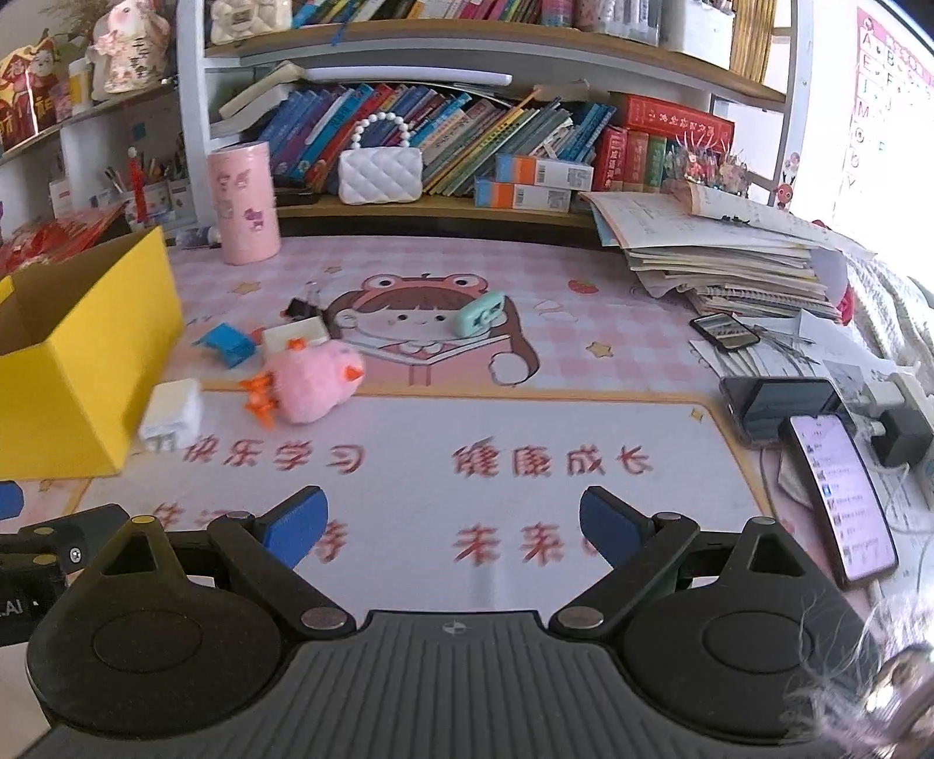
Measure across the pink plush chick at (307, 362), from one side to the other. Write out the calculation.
Physical size ≈ 5.5 cm
Edge pixels: (291, 340), (336, 404)
Size in the image = √((336 - 291)² + (404 - 340)²) = 78 px
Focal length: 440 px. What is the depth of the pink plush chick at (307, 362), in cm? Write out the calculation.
Distance = focal length · physical size / size in the image = 440 · 5.5 / 78 = 31.0 cm
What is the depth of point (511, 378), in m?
0.357
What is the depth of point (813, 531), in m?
0.226
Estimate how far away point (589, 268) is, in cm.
55.3
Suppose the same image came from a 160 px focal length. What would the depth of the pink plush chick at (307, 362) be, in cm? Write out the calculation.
Distance = focal length · physical size / size in the image = 160 · 5.5 / 78 = 11.3 cm
